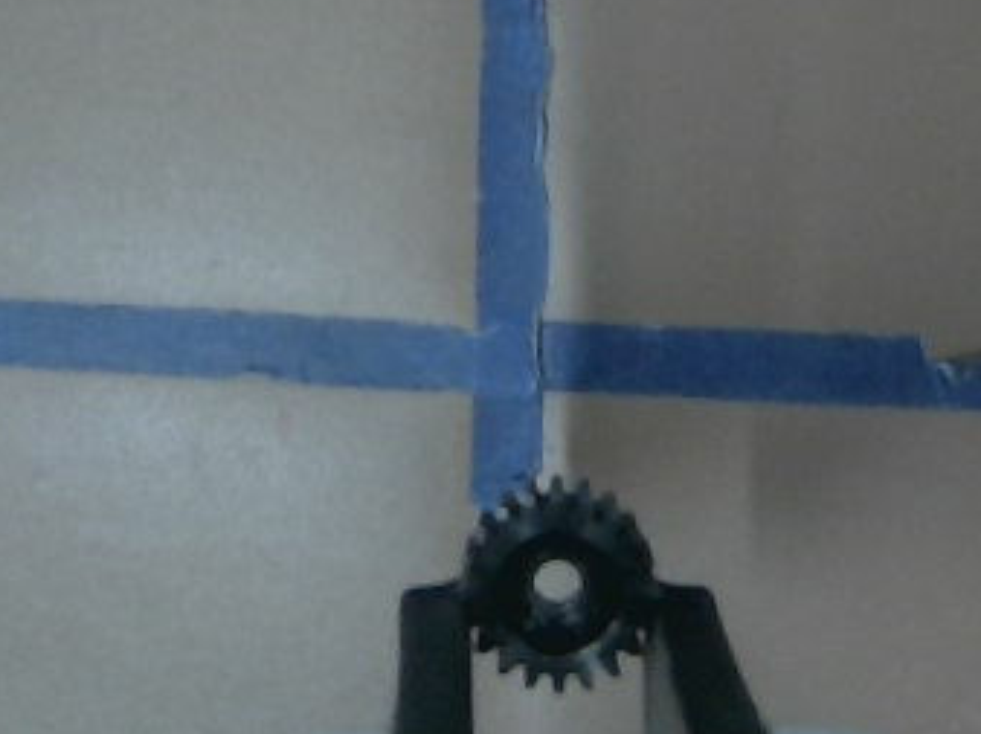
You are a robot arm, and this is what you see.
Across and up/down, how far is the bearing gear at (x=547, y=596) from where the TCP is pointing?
left by 1 millimeter; up by 10 millimeters

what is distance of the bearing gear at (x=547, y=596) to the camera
158 millimeters

